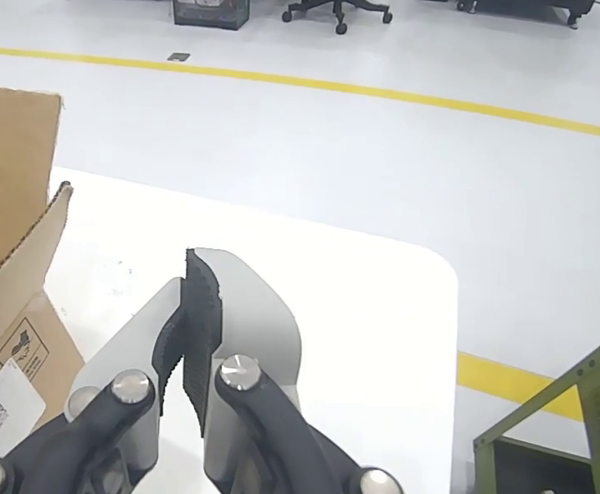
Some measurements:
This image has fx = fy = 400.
The distance separating point 370,46 and the smooth white table at pixel 358,324 is roughly 2.53 m.
The estimated depth of the smooth white table at pixel 358,324 from the camera is 0.44 m.
In this photo, of point 440,454 and point 576,421, the one closer to the camera is point 440,454.
Comparing point 463,241 and point 484,104, the more distant object is point 484,104.
